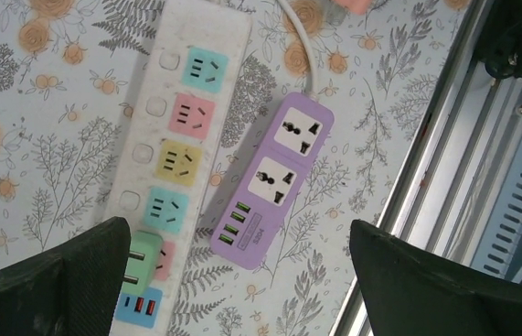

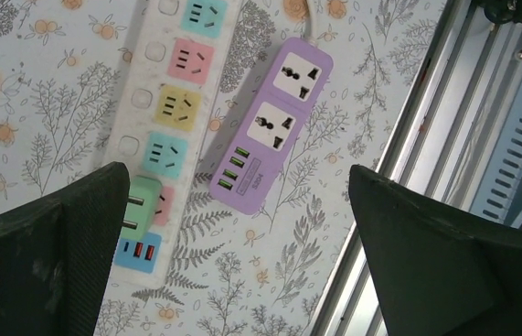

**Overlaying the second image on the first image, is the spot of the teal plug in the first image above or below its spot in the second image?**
below

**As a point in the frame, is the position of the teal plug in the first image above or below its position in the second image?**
below

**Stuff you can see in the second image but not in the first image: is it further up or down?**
down

